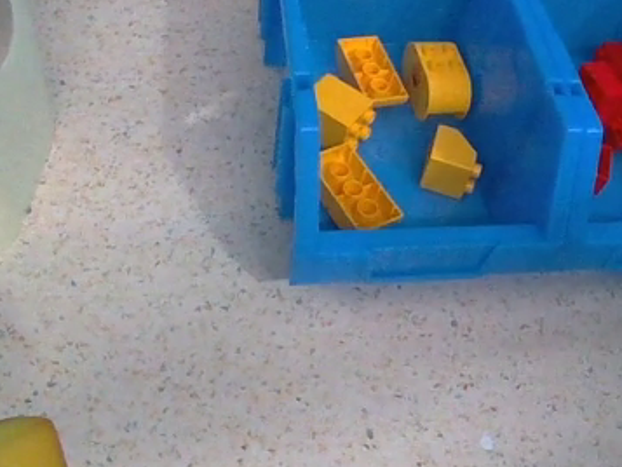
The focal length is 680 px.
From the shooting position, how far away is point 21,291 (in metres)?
0.382

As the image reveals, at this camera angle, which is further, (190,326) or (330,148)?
(330,148)

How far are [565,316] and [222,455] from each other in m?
0.218

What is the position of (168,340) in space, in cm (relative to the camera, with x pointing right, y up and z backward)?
(-7.5, -5.7, -37.4)

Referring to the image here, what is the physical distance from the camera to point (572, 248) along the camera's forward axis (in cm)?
37.2

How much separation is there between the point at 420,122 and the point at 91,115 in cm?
22.2

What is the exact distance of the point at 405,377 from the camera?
37.6cm

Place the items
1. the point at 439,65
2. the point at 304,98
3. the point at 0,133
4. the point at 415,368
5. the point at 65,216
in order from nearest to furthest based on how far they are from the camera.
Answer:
1. the point at 304,98
2. the point at 0,133
3. the point at 415,368
4. the point at 65,216
5. the point at 439,65

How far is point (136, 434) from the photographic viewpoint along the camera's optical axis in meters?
0.345

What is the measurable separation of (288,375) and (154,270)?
3.85 inches

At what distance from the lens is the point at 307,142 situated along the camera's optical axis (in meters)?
0.322

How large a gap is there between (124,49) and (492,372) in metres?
0.336

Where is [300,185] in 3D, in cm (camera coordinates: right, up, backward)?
(-0.5, 2.3, -33.3)

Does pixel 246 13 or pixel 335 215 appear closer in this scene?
pixel 335 215

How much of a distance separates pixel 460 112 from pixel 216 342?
0.744ft

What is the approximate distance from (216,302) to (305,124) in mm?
124

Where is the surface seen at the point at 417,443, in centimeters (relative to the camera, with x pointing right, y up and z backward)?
(5.6, -11.0, -35.5)

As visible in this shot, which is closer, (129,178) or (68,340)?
(68,340)

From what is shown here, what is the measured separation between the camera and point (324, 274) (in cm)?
36.6

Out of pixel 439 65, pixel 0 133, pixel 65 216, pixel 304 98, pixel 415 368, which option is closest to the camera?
pixel 304 98

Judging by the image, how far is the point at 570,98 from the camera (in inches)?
13.83

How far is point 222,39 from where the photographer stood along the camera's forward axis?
51.4 centimetres

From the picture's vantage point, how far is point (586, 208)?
1.183ft
